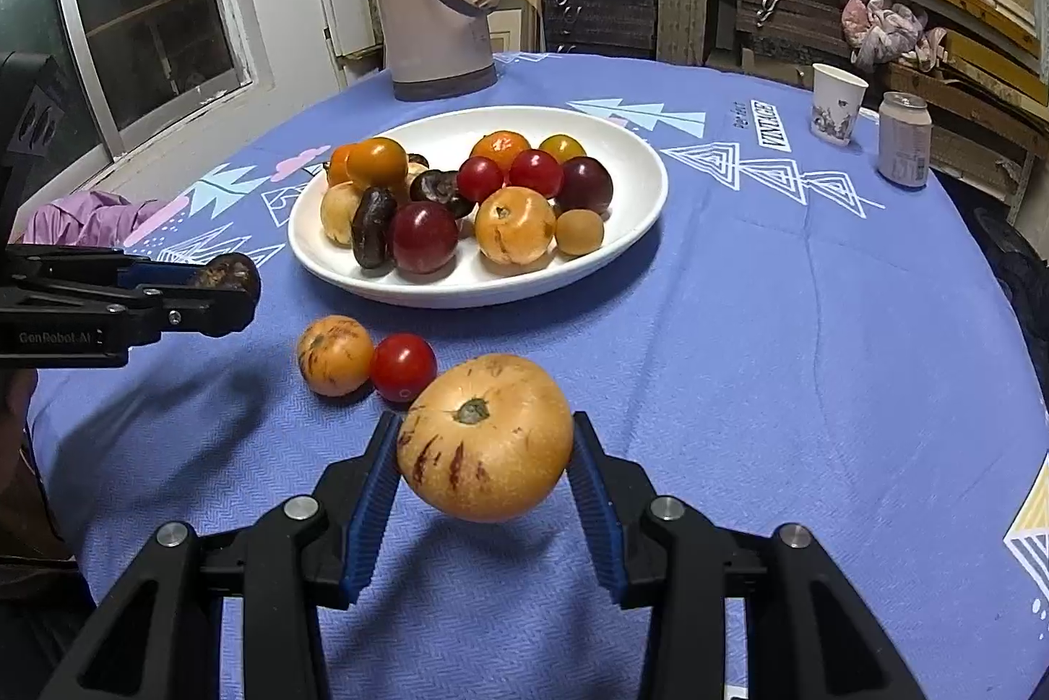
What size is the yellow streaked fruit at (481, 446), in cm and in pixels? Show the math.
Real size ≈ 4.4 cm
Endpoints: (426, 502), (551, 377)
Apparent size = √((551 - 426)² + (502 - 377)²) = 177 px
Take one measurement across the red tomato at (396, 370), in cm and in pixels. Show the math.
Real size ≈ 3.1 cm
Endpoints: (376, 391), (426, 342)
Apparent size = √((426 - 376)² + (391 - 342)²) = 70 px
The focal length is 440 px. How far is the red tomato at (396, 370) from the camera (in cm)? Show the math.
Depth = focal length × real size / apparent size = 440 × 3.1 / 70 = 19.5 cm
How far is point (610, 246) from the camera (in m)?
0.21
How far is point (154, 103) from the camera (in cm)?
102.1
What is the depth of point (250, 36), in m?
1.16
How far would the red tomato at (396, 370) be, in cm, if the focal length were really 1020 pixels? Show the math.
Depth = focal length × real size / apparent size = 1020 × 3.1 / 70 = 45.2 cm
